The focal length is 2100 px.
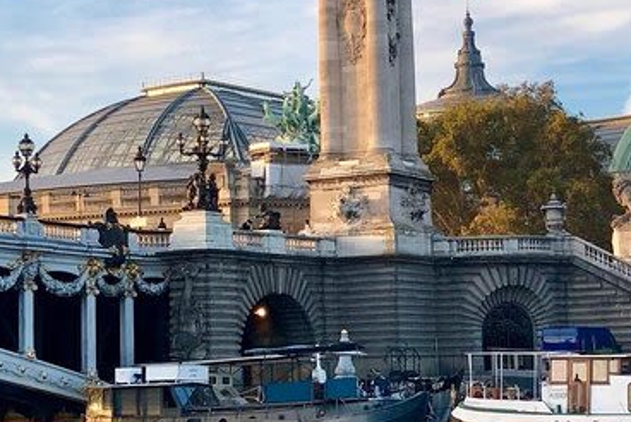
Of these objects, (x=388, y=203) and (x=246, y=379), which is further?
(x=388, y=203)

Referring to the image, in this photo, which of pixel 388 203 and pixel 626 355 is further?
pixel 388 203

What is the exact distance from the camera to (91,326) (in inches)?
2658

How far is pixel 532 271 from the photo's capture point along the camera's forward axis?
78011 millimetres

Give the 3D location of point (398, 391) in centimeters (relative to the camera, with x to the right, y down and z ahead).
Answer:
(255, 555, 6491)

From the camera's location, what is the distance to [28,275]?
215 feet

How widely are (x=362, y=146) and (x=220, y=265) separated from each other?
9.19 meters

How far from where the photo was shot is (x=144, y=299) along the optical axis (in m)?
71.1

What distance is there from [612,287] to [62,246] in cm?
2173

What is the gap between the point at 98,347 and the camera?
71304mm

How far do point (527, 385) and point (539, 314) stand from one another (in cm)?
827

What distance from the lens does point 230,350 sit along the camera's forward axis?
230 ft

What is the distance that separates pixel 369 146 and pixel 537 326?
9138 millimetres

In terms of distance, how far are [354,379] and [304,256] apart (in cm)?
1259

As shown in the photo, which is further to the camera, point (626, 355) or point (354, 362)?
point (354, 362)

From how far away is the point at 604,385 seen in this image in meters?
59.0

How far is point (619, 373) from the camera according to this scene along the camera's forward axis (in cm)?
5924

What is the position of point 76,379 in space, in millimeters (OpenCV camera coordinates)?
(-7497, 5298, 65812)

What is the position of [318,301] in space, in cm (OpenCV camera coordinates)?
(9, 323, 7561)

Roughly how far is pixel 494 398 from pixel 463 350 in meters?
13.8

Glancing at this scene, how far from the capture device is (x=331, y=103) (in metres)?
77.5
